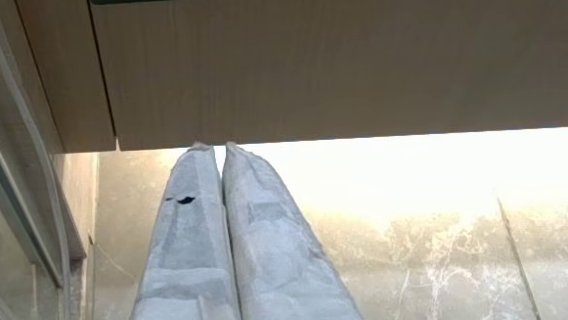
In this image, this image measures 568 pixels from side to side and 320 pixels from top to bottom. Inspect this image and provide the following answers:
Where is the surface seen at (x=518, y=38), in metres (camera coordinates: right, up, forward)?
(0.210, 0.109, 0.644)

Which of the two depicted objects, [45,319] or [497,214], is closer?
[45,319]

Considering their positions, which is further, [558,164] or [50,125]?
[558,164]

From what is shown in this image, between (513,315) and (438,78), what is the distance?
1.174 feet

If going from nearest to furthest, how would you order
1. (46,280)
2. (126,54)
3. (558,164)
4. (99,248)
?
1. (126,54)
2. (46,280)
3. (99,248)
4. (558,164)

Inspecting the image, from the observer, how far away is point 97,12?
0.526 metres

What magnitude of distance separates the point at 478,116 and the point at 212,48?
31.1 cm

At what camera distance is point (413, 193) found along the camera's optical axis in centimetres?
94.3

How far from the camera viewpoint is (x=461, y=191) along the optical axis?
0.954 meters

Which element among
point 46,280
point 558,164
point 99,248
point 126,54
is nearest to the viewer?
point 126,54

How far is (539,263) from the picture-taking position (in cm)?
90.3

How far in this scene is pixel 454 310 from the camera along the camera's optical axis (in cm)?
85.0

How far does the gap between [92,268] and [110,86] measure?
1.028ft

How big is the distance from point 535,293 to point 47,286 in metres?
0.614

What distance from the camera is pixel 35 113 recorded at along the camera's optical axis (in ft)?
1.832

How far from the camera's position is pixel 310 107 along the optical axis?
0.675m

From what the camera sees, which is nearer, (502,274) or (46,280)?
(46,280)

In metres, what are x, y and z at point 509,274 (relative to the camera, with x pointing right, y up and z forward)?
(0.287, -0.152, 0.890)

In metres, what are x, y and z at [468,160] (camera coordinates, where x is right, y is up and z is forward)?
(0.258, -0.005, 0.985)

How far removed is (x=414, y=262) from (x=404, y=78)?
0.313 m

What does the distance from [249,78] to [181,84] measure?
2.60 inches

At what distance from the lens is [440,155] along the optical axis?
0.984 m

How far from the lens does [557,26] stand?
0.638 meters
